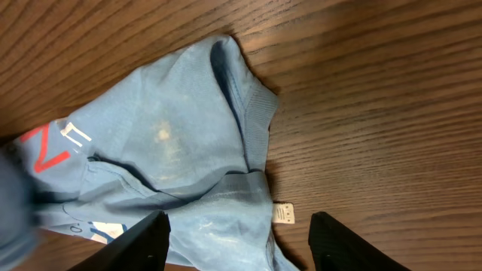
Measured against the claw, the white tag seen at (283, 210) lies right.
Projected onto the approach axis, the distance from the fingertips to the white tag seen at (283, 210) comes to 9.9 cm.
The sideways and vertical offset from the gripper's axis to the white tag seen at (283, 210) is 3.9 cm right and 8.1 cm down.
